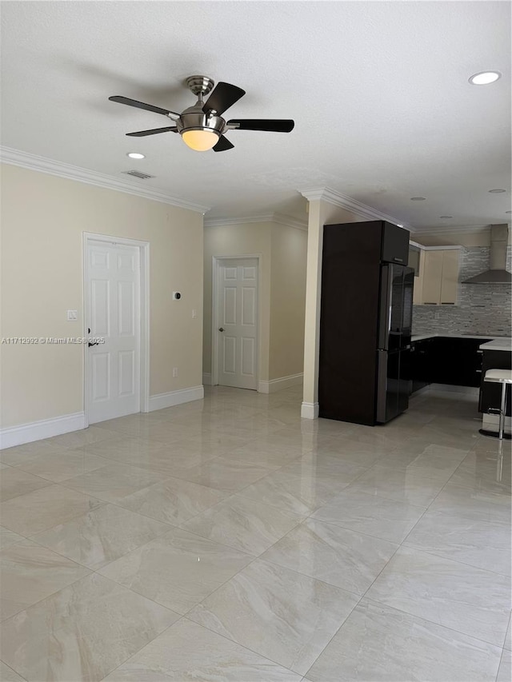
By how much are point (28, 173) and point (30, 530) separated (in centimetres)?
321

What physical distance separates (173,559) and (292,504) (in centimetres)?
101

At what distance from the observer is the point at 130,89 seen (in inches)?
116

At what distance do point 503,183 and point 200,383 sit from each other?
4493 millimetres

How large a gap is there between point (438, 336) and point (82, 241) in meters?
5.67

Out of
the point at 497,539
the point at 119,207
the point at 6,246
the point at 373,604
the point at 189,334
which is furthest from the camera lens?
the point at 189,334

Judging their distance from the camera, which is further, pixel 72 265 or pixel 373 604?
pixel 72 265

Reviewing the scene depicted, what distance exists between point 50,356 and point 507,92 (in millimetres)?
4360

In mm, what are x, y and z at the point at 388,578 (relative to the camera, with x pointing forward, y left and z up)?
(2480, -695, -1247)

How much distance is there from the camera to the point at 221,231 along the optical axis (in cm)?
758

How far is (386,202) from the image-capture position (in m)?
6.08

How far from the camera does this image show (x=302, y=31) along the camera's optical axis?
223 centimetres

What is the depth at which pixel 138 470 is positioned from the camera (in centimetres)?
395

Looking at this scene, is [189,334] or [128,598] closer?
[128,598]

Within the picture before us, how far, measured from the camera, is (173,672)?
1.83m

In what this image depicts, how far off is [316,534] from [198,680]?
129 centimetres

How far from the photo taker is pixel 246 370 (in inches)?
299

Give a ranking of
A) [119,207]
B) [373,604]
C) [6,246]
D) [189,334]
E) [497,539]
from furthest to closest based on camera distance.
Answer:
[189,334] > [119,207] > [6,246] > [497,539] > [373,604]

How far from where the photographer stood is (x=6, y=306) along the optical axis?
171 inches

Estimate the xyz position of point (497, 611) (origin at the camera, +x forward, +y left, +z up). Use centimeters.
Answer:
(223, -114, -128)

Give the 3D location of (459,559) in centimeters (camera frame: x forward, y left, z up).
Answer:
(268, -115, -124)

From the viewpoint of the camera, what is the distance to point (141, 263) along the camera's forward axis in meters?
5.79

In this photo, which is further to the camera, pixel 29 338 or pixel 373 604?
pixel 29 338
